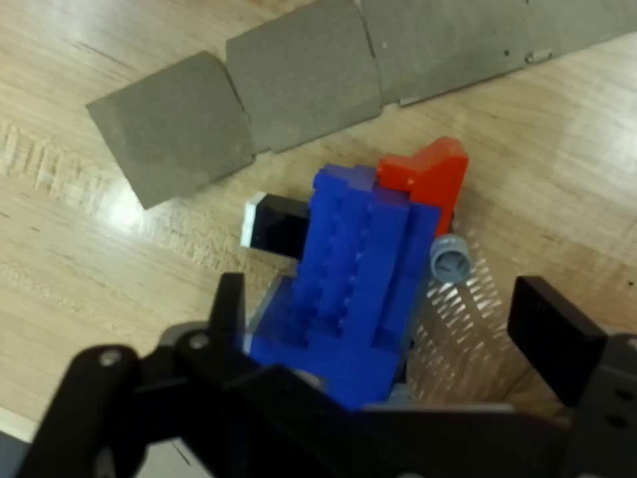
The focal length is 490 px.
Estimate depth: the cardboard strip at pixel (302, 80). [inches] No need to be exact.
7 inches
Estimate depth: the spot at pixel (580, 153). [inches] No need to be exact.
7 inches
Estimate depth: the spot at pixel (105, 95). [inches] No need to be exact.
7 inches
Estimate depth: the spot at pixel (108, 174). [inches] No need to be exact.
8 inches
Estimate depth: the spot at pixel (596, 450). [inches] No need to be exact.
3 inches
